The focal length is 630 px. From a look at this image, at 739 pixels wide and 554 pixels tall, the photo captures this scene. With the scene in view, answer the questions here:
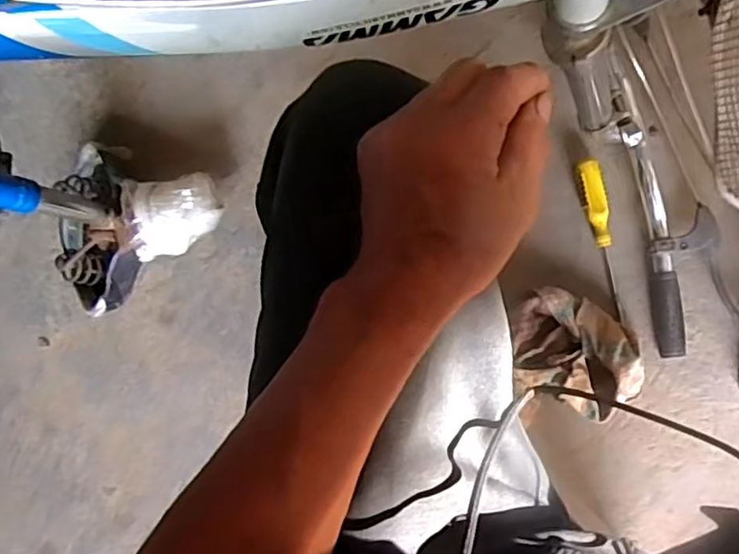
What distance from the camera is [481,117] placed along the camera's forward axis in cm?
25.8

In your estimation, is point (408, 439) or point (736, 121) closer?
point (408, 439)

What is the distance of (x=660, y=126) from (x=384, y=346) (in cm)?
61.1

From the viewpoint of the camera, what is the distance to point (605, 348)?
70.0 centimetres

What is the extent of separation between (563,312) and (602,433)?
0.520 ft

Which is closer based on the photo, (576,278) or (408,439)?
(408,439)

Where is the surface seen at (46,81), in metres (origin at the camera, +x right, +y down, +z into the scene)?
(-0.416, -0.252, 0.838)

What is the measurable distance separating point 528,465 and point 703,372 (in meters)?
0.439

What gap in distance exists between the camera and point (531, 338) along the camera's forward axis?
711 mm

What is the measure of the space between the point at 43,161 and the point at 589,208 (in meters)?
0.696

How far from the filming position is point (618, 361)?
67.0 centimetres

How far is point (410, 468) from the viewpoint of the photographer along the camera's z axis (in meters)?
0.320

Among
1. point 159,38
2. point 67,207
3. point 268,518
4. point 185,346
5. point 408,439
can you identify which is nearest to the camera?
point 268,518

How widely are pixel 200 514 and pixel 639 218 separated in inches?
24.86

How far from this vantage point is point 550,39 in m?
0.432

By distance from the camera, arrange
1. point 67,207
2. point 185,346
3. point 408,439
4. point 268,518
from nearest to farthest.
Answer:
1. point 268,518
2. point 408,439
3. point 67,207
4. point 185,346

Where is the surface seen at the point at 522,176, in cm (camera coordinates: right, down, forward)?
(6.7, -4.4, 27.4)

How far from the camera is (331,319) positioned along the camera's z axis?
0.290 metres

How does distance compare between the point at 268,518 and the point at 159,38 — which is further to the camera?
the point at 159,38

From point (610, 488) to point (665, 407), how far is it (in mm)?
117

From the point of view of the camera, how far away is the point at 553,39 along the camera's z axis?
0.432 metres

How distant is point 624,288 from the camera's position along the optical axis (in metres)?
0.739

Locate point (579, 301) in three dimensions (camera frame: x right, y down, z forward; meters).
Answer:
(0.246, 0.029, 0.720)
